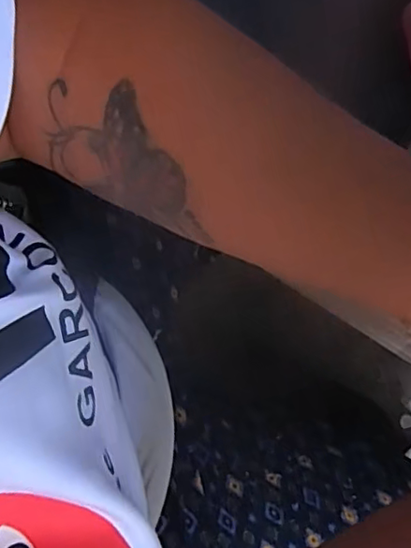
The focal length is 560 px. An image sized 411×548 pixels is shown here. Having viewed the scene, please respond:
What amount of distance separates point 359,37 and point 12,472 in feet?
1.003

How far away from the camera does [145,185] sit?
0.657ft

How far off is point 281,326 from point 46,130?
83.3 centimetres

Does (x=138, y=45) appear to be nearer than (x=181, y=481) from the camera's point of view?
Yes

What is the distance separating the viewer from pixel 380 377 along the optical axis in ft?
3.206

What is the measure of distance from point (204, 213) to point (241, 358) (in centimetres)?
84.5

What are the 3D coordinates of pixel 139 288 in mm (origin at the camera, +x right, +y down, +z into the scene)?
(-53, 11, 460)

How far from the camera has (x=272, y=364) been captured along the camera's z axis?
40.06 inches

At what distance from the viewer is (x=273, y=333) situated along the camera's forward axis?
1.006 m

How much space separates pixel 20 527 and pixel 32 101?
0.477 ft

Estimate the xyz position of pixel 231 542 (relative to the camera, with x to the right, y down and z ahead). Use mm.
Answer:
(19, 186, 401)

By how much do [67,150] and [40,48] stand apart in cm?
3.6

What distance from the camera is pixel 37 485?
0.614ft

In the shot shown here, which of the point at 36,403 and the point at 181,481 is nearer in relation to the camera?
the point at 36,403

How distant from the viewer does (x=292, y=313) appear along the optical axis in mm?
991

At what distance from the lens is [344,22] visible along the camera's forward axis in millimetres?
342

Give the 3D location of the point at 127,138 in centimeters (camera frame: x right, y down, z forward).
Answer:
(-2.6, -4.7, 19.2)

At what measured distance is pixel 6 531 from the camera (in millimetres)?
193

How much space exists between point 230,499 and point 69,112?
316mm

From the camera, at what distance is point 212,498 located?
0.412m
